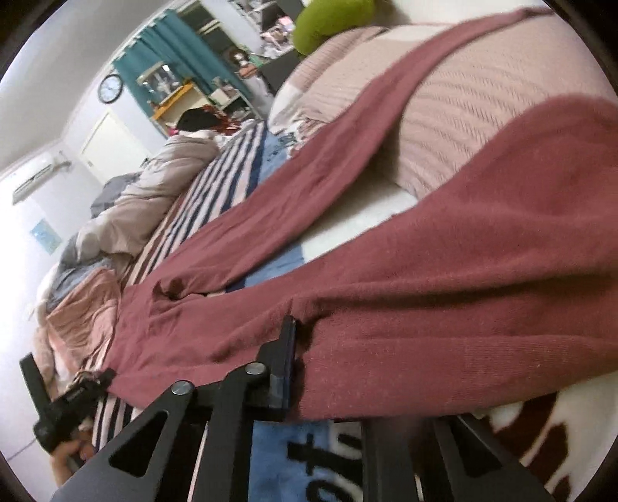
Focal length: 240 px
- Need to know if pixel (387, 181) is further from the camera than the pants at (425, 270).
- Yes.
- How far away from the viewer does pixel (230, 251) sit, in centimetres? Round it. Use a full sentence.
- Relative to the camera, pixel (230, 251) sits at a depth of 26 cm.
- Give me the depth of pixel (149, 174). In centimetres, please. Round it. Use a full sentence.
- The distance from the camera to pixel (149, 174) is 83 cm.
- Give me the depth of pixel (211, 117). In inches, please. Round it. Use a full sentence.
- The distance from the camera to pixel (211, 117) is 63 in.
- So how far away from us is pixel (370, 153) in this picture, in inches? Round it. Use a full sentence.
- Along the camera's viewing axis, pixel (370, 153) is 6 in out.
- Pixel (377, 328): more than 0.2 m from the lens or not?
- No.
